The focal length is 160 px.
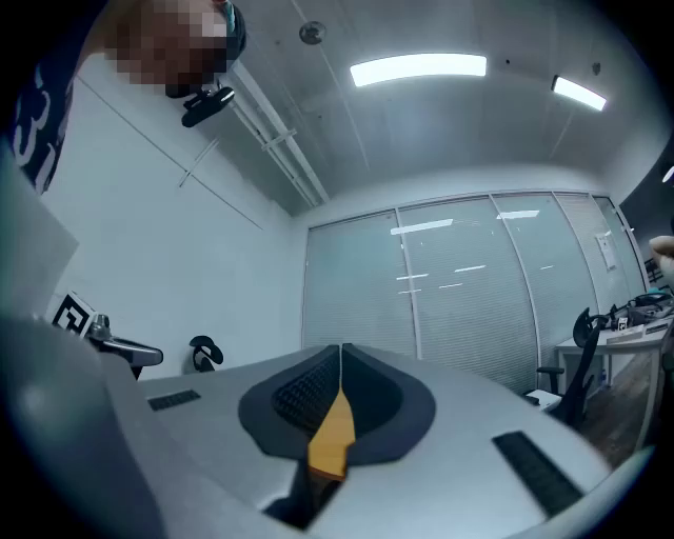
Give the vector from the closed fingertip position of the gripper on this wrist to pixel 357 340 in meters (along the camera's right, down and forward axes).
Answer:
(0.173, 0.589, 1.227)

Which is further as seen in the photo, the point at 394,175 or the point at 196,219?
the point at 394,175

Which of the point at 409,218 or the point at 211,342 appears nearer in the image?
the point at 211,342

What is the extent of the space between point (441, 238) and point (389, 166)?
1.267m

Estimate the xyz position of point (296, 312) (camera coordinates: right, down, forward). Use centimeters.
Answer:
(-44.8, 46.6, 162.3)

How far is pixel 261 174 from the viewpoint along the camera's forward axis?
5.541 ft

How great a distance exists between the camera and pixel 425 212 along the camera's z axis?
1.509 m

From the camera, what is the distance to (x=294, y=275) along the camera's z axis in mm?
1807

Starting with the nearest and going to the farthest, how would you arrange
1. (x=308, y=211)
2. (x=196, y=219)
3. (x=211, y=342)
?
(x=211, y=342), (x=196, y=219), (x=308, y=211)

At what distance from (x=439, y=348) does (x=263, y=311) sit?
157.9 centimetres

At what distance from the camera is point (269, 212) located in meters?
1.740

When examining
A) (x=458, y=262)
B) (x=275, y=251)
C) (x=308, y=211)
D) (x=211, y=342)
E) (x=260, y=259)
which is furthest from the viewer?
(x=308, y=211)

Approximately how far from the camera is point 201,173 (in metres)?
0.980

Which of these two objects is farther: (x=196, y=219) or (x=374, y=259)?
(x=374, y=259)

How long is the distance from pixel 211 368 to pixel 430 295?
1.704m

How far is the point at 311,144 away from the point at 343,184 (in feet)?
2.589

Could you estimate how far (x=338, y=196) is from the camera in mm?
2025

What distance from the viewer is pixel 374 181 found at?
74.82 inches

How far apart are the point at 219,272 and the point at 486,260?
226.1 cm

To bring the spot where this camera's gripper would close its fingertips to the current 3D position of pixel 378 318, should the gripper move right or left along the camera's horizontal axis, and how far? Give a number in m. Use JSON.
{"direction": "right", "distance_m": 0.356}

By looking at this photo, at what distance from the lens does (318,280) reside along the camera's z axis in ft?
5.564

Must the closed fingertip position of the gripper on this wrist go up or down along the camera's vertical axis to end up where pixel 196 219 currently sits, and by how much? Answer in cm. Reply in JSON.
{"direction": "up", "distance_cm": 42.4}

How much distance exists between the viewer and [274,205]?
1850 mm

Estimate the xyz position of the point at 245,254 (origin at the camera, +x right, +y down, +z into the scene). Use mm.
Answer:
(-866, -130, 1360)

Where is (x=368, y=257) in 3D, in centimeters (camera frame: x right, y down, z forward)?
(29.4, -10.9, 158.2)

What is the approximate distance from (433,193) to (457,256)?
79.5 cm

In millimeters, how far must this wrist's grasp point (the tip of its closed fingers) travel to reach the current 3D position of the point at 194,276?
1276
